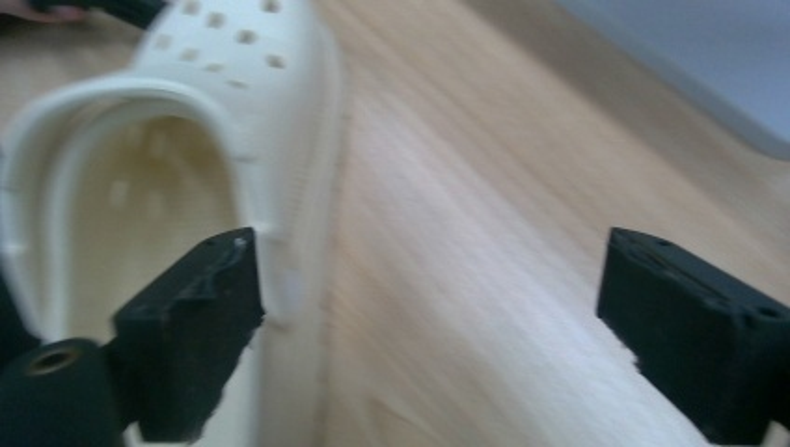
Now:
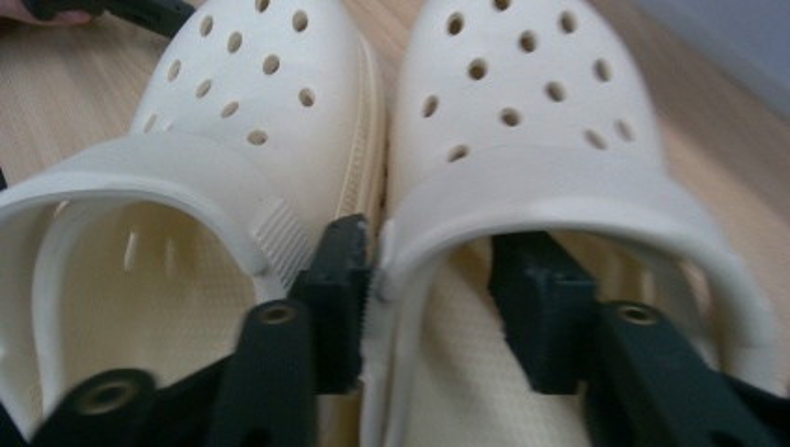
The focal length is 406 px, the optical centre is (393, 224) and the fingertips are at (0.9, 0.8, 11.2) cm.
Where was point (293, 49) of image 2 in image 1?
[265, 26]
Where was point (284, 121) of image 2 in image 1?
[259, 77]
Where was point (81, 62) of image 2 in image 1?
[70, 56]
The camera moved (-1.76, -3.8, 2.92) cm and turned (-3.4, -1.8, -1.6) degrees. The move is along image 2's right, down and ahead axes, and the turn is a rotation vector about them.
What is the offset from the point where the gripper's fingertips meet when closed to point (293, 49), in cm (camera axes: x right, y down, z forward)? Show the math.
Match in image 1: (265, 26)
Lens distortion: small
With the camera's turn undone = (265, 26) rotated by (3.4, 1.8, 1.6) degrees = (281, -6)
Shift in y = -6 - 49 = -55 px
Pixels from centre = -6 - 224 = -230 px
Depth = (focal length * move down - pixels from centre * move ahead) / shift = (406 * (-3.8) - (-230) * 2.92) / (-55) = (-1542.8 - (-671.6)) / (-55) = -871.2 / (-55) = 15.8 cm
Right of the camera = (x - centre x) * depth / focal length = (293 - 393) * 15.8 / 406 = -3.9 cm
Down from the camera = (y - centre y) * depth / focal length = (49 - 224) * 15.8 / 406 = -6.8 cm
Offset = (right, down, depth) - fingertips = (-3.9, -6.8, 15.8) - (0.9, 0.8, 11.2) = (-4.8, -7.6, 4.6) cm
Is that point where the fingertips would close? no
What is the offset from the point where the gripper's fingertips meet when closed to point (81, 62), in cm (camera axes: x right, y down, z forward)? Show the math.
Match in image 1: (70, 56)
Lens distortion: small
With the camera's turn undone = (70, 56) rotated by (3.4, 1.8, 1.6) degrees = (87, 23)
Shift in y = 23 - 62 = -39 px
Pixels from centre = 23 - 224 = -201 px
Depth = (focal length * move down - pixels from centre * move ahead) / shift = (406 * (-3.8) - (-201) * 2.92) / (-39) = (-1542.8 - (-586.92)) / (-39) = -955.88 / (-39) = 24.5 cm
Right of the camera ~ -19.1 cm
Down from the camera ~ -9.9 cm
Offset = (right, down, depth) - fingertips = (-19.1, -9.9, 24.5) - (0.9, 0.8, 11.2) = (-20.0, -10.7, 13.3) cm
Is that point where the fingertips would close? no
